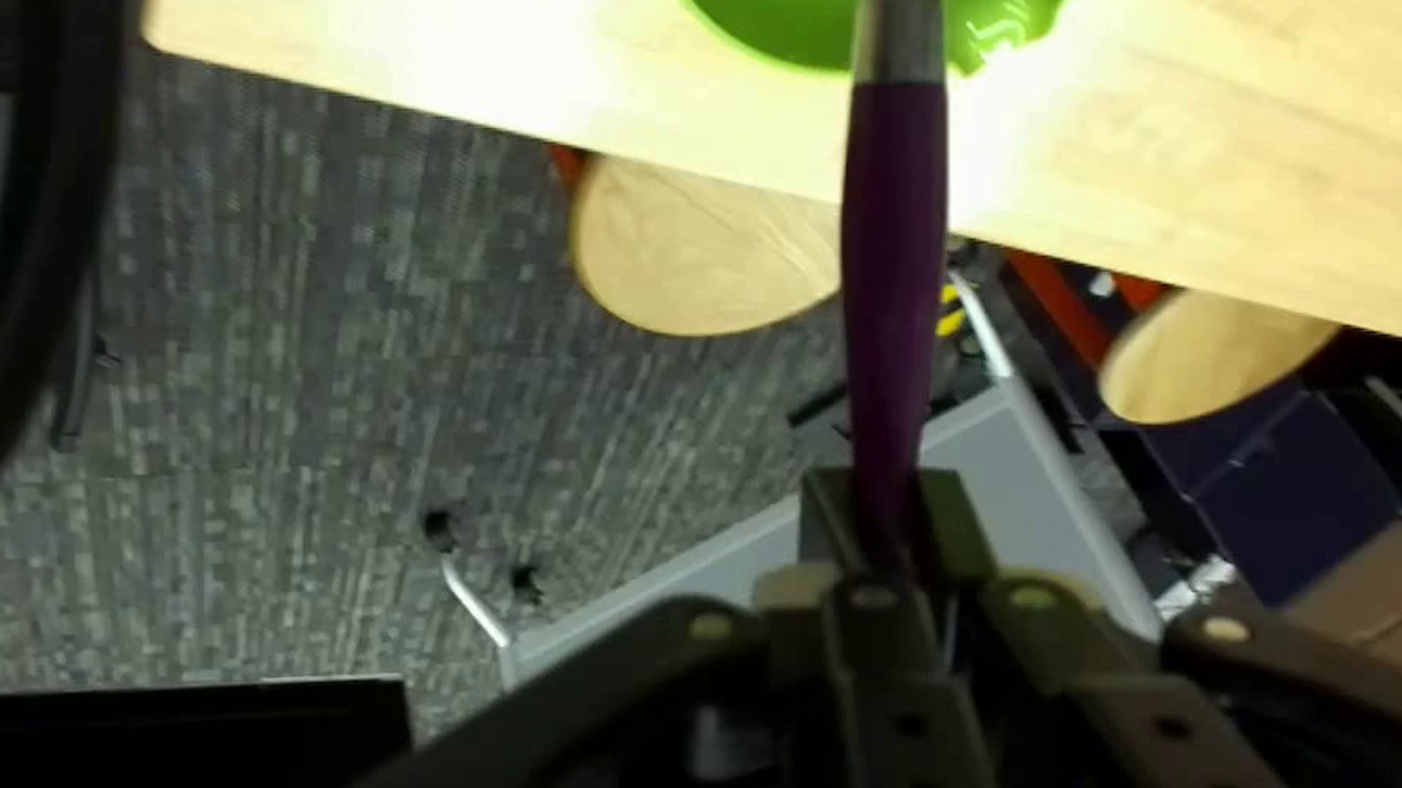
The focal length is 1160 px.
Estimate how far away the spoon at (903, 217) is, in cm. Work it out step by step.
True size ≈ 1.4 cm
Edges: (840, 215), (946, 219)
Size in the image = √((946 - 840)² + (219 - 215)²) = 106 px
Distance from the camera = focal length × true size / size in the image = 1160 × 1.4 / 106 = 15.3 cm
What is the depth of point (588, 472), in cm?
242.5
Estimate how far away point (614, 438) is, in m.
2.348
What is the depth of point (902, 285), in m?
0.157
